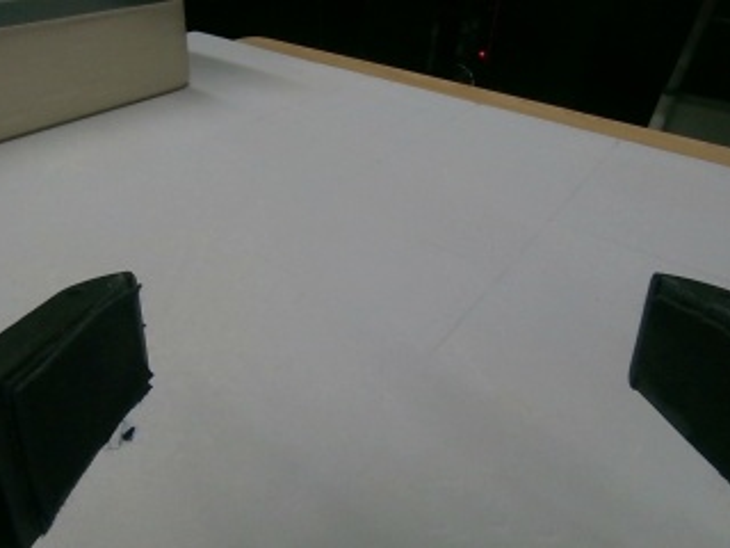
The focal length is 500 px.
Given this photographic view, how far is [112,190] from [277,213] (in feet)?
0.349

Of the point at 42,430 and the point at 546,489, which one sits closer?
the point at 42,430

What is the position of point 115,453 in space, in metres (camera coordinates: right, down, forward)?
(-0.083, 0.060, 0.161)

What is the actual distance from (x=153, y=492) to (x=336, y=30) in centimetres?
151.0

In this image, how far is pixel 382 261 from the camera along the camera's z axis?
252mm

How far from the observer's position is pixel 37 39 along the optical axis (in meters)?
0.333

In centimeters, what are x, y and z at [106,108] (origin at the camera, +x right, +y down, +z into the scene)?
(-21.4, -13.7, 39.8)

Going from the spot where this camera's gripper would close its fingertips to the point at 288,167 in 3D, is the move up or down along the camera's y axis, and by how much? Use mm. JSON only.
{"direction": "up", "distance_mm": 79}

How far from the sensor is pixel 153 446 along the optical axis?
0.536 feet

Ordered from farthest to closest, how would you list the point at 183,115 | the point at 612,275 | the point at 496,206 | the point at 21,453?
the point at 183,115 → the point at 496,206 → the point at 612,275 → the point at 21,453

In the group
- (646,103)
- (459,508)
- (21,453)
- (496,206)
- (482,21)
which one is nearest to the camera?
(21,453)

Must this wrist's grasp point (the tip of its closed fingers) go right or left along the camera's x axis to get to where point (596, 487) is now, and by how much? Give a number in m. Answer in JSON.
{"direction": "right", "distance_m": 0.070}

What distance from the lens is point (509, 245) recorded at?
10.58 inches

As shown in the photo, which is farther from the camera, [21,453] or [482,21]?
[482,21]

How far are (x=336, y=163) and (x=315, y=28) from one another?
127.4 centimetres

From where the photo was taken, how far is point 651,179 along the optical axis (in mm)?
338

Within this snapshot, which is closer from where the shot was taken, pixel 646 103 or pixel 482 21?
pixel 646 103

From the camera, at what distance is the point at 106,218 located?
27.4 cm

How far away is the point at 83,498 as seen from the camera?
0.485ft

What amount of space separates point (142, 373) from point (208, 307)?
0.133 metres

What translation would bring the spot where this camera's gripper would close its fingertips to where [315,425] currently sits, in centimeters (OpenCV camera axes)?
(-2.2, 4.5, 6.1)

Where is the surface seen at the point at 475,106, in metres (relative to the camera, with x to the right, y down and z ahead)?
(0.096, -0.146, 0.436)

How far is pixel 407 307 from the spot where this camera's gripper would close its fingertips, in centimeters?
11.3

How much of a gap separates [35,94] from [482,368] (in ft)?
1.200

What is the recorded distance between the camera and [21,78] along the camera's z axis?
13.29 inches

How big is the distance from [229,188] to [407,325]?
0.156m

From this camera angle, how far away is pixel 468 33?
1.836m
